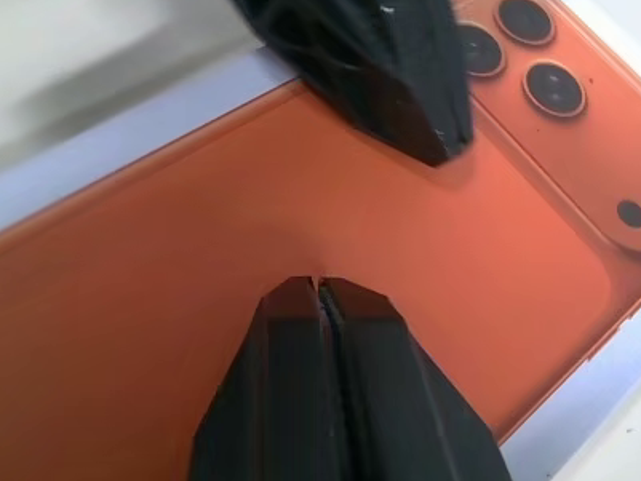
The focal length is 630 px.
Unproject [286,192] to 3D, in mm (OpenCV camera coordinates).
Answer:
(-6, -9, 117)

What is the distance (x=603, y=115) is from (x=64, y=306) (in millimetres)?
125

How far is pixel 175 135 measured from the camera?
0.376 ft

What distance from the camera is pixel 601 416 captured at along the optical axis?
4.56 inches

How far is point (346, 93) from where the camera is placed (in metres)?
0.12

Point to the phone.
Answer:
(77, 352)

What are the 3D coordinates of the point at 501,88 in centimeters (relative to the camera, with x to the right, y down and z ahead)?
(4.0, -3.4, 14.6)

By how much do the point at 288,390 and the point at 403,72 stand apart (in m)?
0.06

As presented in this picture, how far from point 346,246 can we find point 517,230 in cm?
3.6

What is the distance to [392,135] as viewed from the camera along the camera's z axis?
0.408 feet

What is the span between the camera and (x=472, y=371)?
108 millimetres

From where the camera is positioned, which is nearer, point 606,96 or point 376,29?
point 376,29

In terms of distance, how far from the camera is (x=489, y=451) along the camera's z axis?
0.217 ft

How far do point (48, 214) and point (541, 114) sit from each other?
10.7cm

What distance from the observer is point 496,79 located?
0.15 metres

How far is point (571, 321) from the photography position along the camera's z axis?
12.0 centimetres

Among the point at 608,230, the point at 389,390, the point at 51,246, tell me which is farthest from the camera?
the point at 608,230

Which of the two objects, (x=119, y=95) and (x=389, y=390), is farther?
(x=119, y=95)
